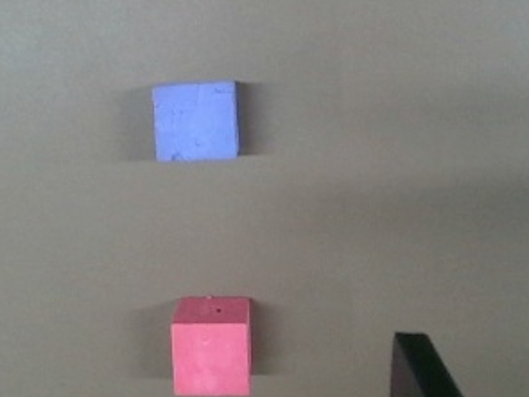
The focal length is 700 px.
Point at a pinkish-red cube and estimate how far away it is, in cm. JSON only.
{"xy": [208, 326], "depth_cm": 54.2}
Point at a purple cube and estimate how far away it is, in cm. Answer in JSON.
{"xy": [196, 114], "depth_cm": 52.7}
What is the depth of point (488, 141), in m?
0.58
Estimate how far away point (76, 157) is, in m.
0.60
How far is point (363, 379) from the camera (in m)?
0.60
